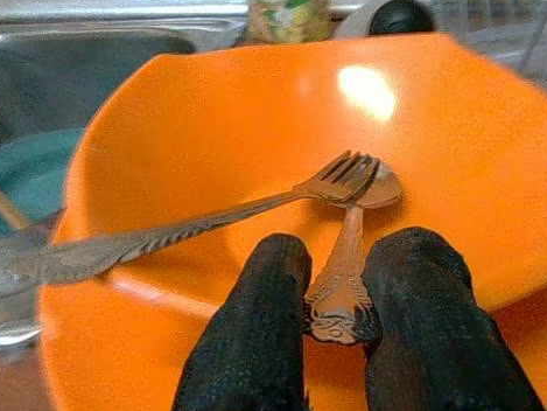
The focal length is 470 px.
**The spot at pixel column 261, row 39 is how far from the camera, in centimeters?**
46.3 centimeters

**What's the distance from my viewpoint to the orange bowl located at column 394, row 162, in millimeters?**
230 millimeters

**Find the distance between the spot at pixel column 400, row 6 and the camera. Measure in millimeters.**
321 millimeters

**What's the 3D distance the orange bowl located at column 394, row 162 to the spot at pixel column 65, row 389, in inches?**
6.6 inches

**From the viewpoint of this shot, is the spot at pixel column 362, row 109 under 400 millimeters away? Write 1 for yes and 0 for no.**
1

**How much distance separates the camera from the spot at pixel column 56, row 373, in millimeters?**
154 millimeters

